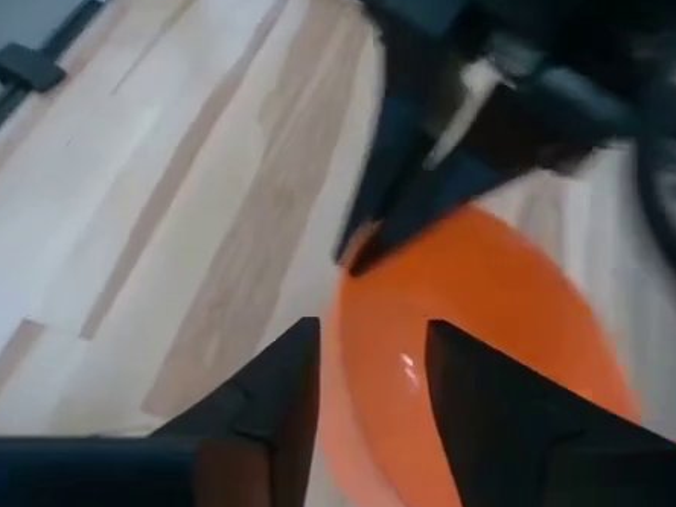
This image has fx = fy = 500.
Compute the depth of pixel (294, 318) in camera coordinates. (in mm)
~289 millimetres

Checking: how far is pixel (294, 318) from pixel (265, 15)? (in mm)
~273 millimetres

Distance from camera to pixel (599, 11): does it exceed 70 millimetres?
Yep

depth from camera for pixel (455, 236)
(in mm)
~197 millimetres

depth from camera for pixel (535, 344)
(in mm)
~198 millimetres

